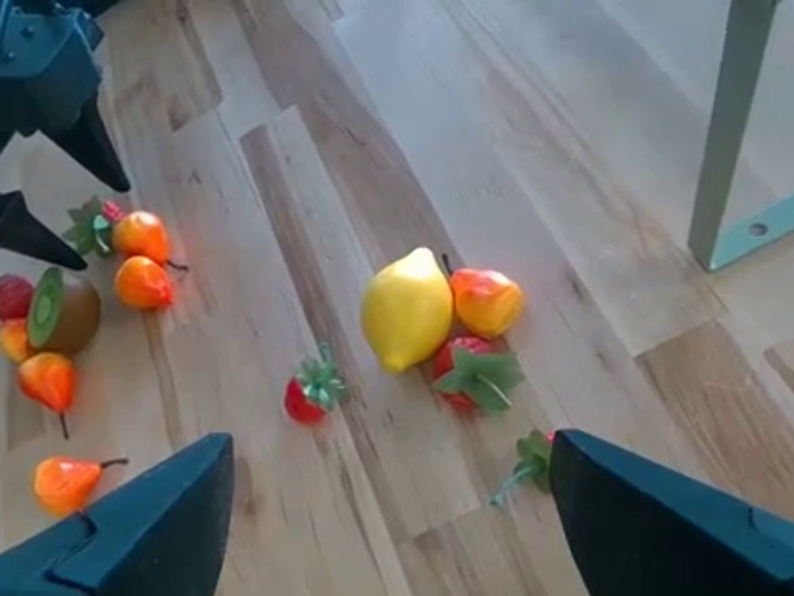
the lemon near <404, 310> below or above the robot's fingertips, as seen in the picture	above
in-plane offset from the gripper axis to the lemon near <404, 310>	right 2 cm, down 3 cm
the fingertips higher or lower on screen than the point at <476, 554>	higher
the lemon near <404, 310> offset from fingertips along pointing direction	17 cm
